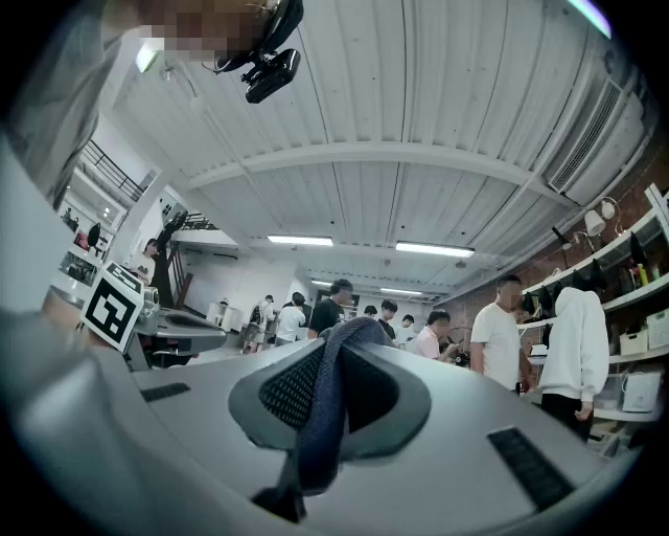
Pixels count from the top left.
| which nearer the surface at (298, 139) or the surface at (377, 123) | the surface at (377, 123) |
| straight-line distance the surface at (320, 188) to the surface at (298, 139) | 0.7 meters |
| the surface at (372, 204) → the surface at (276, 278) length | 3.4 meters |
